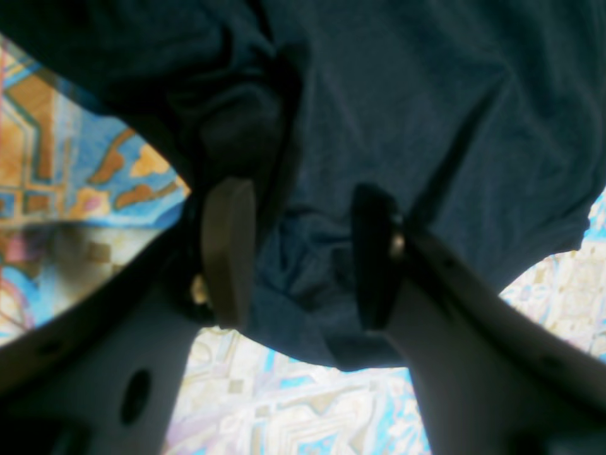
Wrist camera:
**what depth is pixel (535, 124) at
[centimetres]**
About 23.5 cm.

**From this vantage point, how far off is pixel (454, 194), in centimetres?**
Its depth is about 21.2 cm.

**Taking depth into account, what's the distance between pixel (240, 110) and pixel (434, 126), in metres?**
Roughly 0.123 m.

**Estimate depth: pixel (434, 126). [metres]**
Somewhere near 0.198 m.

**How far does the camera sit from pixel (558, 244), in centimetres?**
Depth: 28.2 cm.

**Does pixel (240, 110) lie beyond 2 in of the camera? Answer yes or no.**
yes

